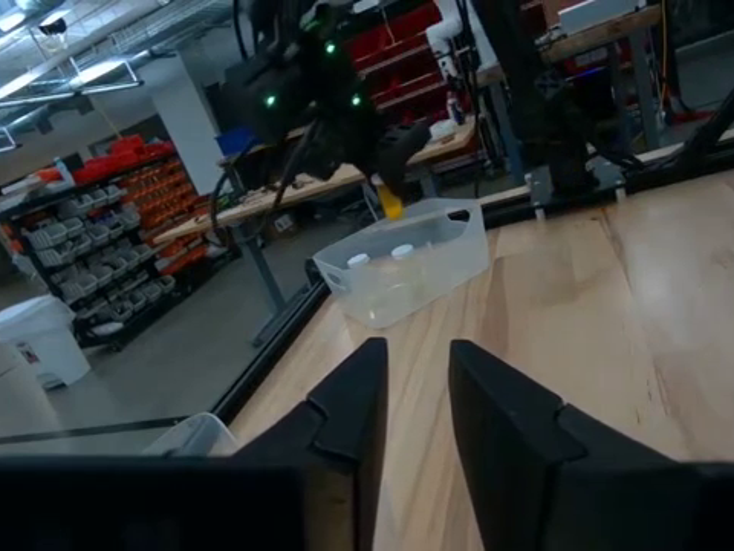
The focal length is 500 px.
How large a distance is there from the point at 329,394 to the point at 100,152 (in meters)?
5.974

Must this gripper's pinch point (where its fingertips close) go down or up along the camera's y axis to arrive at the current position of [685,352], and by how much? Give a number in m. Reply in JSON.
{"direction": "down", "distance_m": 0.036}

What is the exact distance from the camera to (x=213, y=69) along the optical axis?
544.3cm

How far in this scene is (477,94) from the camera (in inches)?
85.88

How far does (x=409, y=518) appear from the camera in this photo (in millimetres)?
308

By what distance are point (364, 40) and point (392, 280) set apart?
3437mm

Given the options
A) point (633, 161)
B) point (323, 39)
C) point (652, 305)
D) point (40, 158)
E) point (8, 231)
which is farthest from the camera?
point (40, 158)

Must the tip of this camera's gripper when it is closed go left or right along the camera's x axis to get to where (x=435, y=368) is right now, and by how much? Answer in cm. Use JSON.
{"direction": "right", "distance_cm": 4.9}

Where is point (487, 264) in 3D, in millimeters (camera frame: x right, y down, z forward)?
(147, -14, 602)

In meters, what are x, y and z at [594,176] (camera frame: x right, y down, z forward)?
(0.319, -0.138, 0.685)

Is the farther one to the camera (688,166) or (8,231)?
(8,231)

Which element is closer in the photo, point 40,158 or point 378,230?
point 378,230

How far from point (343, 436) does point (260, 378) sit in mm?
521

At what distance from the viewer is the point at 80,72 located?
5317 millimetres

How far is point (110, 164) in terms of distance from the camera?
4380 mm

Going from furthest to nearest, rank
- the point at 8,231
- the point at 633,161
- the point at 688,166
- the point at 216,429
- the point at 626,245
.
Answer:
the point at 8,231, the point at 633,161, the point at 688,166, the point at 626,245, the point at 216,429

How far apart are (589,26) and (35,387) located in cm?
412.0

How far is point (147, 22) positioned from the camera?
511.5cm

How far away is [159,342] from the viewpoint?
3662mm

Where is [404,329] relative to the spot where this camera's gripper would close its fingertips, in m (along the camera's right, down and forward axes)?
(0.028, 0.040, 0.435)

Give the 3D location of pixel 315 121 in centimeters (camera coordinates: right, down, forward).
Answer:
(-5.4, -16.4, 53.1)

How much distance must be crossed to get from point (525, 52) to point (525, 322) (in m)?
0.355

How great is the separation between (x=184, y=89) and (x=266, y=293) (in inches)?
131.46

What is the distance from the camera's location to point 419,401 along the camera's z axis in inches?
16.31

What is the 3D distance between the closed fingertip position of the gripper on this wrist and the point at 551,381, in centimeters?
30.2

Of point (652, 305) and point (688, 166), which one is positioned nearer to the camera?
point (652, 305)

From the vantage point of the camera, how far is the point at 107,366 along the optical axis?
3565mm
